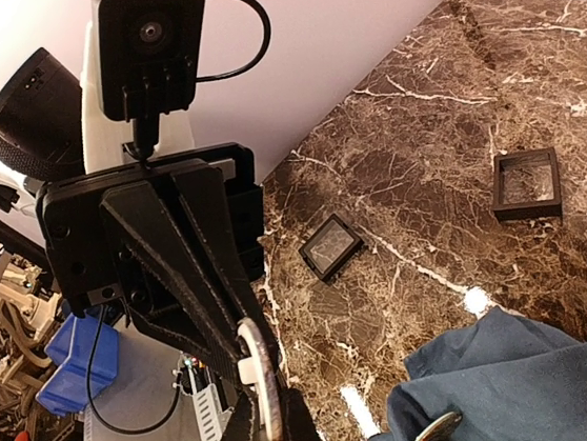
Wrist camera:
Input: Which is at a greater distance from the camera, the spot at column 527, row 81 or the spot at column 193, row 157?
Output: The spot at column 527, row 81 is the more distant one.
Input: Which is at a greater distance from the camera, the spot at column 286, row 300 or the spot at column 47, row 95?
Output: The spot at column 286, row 300 is the more distant one.
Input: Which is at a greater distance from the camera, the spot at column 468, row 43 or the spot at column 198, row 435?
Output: The spot at column 468, row 43 is the more distant one.
